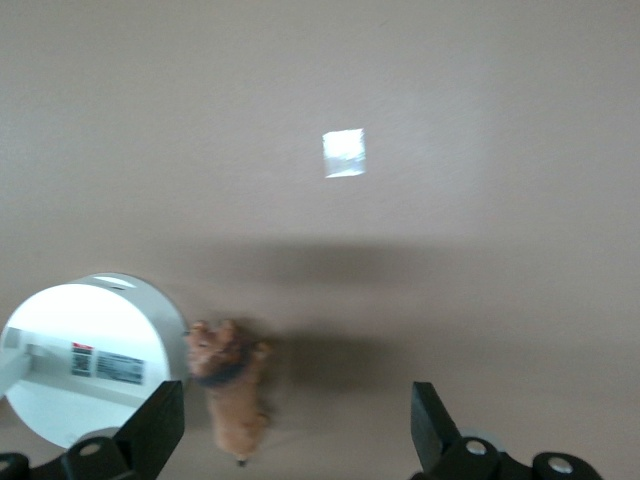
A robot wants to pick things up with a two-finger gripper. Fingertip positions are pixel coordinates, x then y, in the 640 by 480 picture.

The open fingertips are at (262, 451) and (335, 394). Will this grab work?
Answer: No

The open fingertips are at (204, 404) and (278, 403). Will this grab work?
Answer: Yes

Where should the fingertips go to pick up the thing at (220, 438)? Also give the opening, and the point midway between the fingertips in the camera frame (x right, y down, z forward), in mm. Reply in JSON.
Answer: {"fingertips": [[197, 408], [273, 343]], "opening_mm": 69, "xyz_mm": [-57, 85, 247]}

